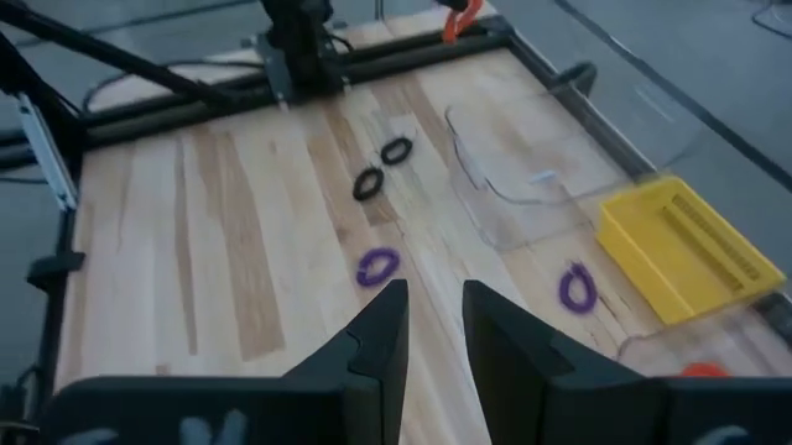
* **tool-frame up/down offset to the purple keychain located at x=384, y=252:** 14.5 centimetres down.
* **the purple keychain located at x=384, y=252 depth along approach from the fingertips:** 34.5 centimetres.
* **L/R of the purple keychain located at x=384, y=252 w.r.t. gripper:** Left.
